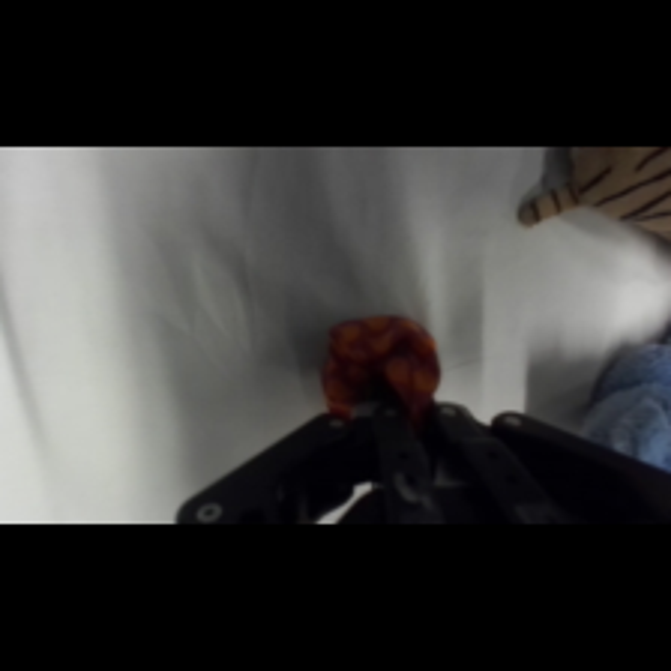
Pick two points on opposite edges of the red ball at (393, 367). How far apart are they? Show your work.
Actual size ≈ 4.4 cm
Opposite edges: (325, 365), (439, 369)
Size in the image = √((439 - 325)² + (369 - 365)²) = 114 px
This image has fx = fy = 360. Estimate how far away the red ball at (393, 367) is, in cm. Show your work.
Distance = focal length × actual size / size in the image = 360 × 4.4 / 114 = 13.9 cm
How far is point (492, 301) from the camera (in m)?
0.18
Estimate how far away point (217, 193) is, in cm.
14.7
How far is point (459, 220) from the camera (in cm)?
16.6
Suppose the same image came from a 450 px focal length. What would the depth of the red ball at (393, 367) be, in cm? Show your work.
Distance = focal length × actual size / size in the image = 450 × 4.4 / 114 = 17.4 cm
